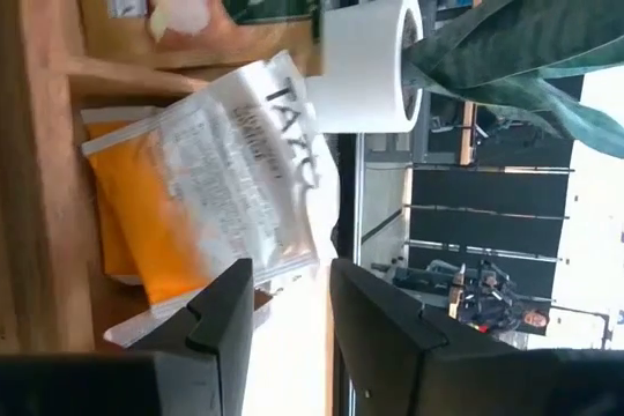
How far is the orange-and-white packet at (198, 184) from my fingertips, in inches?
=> 1.6 inches.
